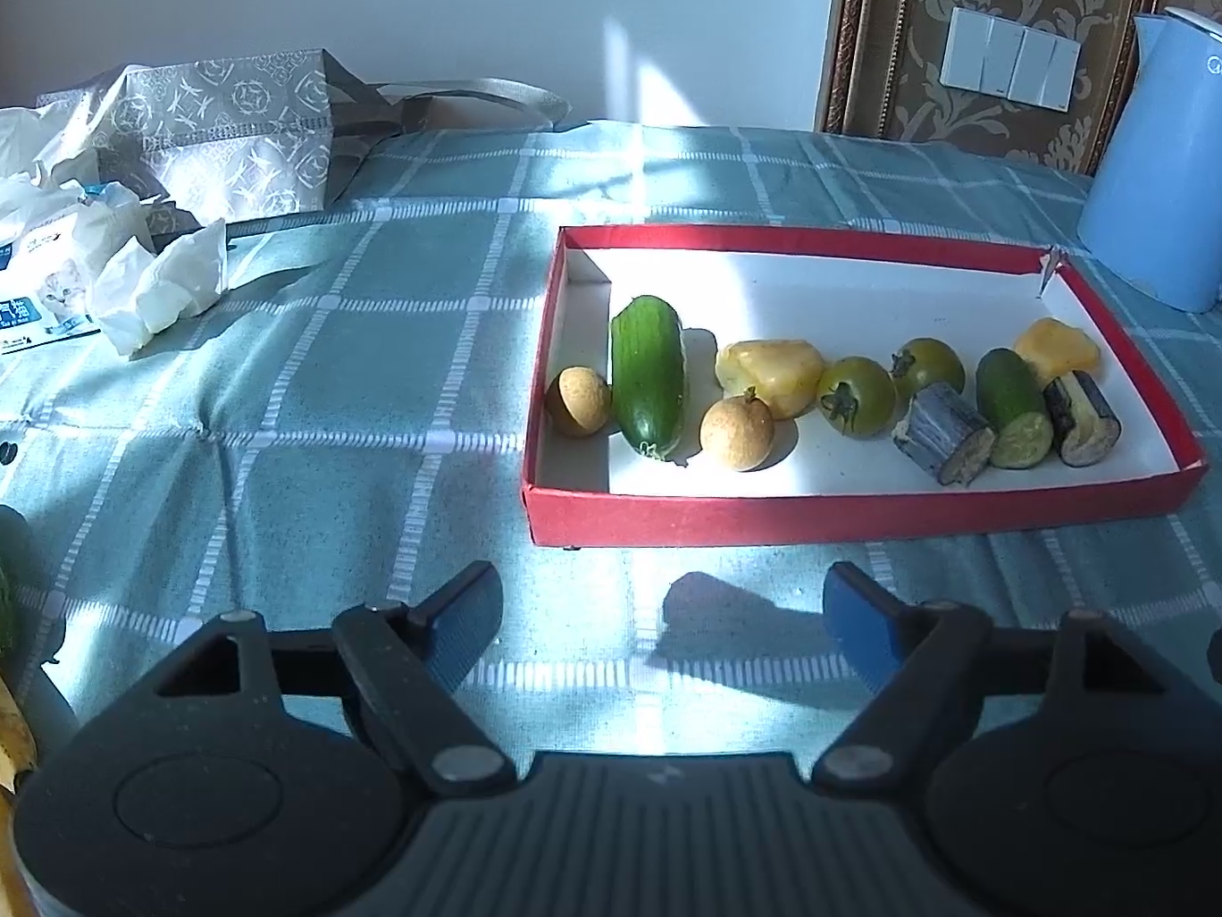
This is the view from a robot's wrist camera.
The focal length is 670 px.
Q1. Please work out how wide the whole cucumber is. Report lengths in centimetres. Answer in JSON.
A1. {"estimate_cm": 3.1}

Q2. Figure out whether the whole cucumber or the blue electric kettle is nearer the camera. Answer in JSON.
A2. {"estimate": "whole cucumber"}

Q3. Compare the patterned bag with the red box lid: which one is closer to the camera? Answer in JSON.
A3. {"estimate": "red box lid"}

